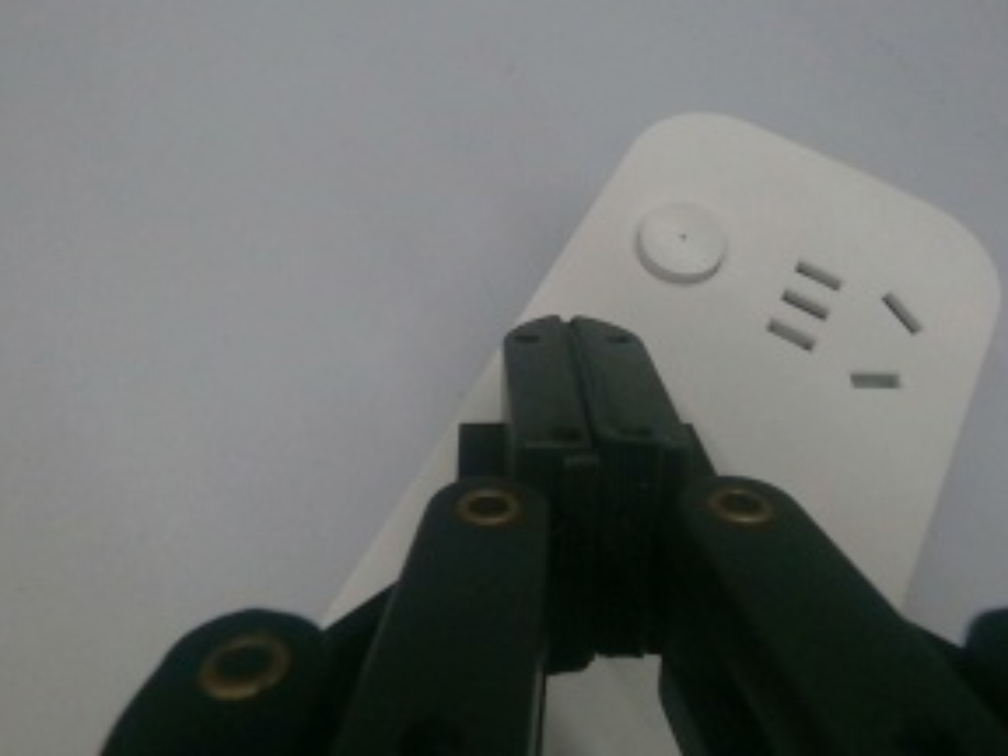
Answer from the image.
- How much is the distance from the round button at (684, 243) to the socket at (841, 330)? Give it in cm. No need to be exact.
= 3
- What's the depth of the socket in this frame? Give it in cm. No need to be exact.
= 12
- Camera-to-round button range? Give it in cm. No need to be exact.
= 13
